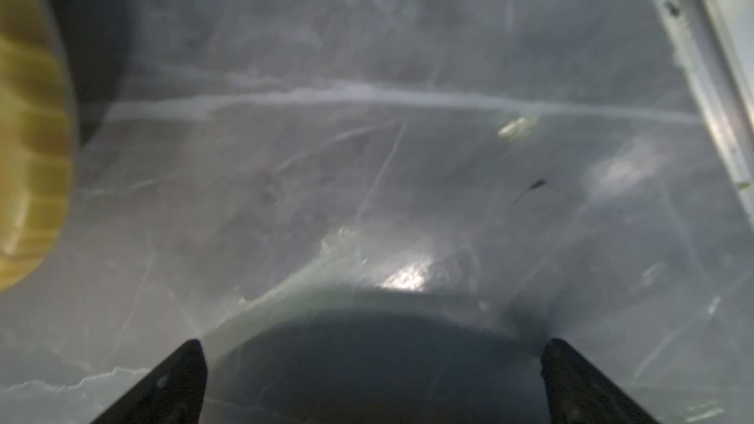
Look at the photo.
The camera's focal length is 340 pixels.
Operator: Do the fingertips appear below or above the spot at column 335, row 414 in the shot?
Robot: In the shot, the fingertips are above the spot at column 335, row 414.
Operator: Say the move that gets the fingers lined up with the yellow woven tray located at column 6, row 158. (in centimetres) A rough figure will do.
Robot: Move 7 centimeters to the left and 6 centimeters up to align with the yellow woven tray.
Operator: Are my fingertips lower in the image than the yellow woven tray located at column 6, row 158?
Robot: Yes.
